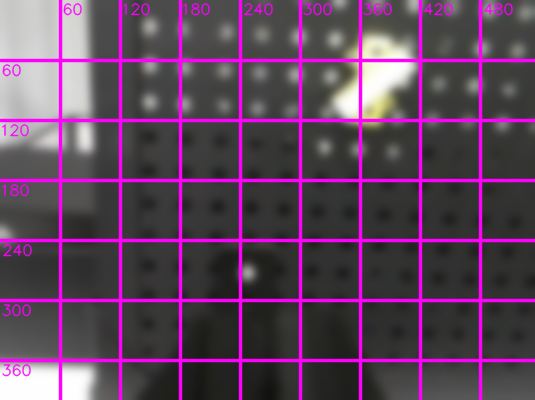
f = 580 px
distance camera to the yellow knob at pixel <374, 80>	9.3 inches
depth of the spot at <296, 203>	10.7 inches
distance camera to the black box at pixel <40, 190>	12.5 inches
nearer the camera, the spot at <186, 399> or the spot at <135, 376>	The spot at <186, 399>
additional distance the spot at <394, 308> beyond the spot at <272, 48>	1.7 inches
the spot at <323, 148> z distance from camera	10.5 inches
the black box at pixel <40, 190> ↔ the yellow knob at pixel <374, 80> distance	7.5 inches
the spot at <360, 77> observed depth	9.5 inches
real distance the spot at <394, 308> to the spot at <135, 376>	5.4 inches
